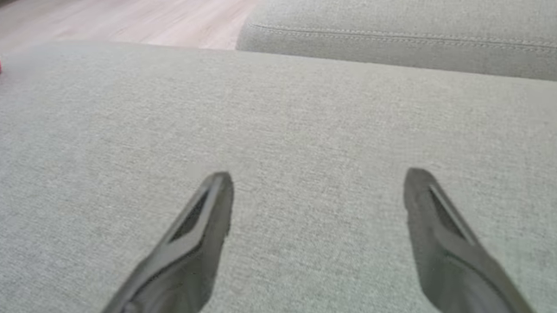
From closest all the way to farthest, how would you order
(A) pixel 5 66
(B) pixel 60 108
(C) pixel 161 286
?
(C) pixel 161 286
(B) pixel 60 108
(A) pixel 5 66

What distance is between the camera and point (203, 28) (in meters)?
1.500

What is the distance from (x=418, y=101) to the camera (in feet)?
0.964

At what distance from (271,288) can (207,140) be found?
0.127m

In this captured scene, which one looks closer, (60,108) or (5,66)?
(60,108)

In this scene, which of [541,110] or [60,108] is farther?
[60,108]

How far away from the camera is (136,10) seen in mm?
1738

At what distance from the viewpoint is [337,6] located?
53.7 centimetres

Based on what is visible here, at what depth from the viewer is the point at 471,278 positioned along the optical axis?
0.239ft

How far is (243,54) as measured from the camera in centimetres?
41.8

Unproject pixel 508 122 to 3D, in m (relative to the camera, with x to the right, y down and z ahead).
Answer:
(0.144, -0.021, 0.256)

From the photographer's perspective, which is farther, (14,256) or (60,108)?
(60,108)

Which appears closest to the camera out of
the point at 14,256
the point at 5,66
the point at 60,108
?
the point at 14,256

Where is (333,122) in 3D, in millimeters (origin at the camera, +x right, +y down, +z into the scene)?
(37, -22, 281)

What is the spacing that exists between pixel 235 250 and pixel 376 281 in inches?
2.69

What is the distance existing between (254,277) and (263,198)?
0.050 meters

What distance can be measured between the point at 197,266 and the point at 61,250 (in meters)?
0.176

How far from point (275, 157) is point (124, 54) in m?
0.283

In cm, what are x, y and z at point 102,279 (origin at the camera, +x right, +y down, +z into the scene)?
(-8.4, 5.9, 21.0)

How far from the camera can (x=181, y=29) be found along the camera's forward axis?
1525 mm

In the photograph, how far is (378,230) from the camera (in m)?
0.200

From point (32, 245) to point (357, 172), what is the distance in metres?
0.180

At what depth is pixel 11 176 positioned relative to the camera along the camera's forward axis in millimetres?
292
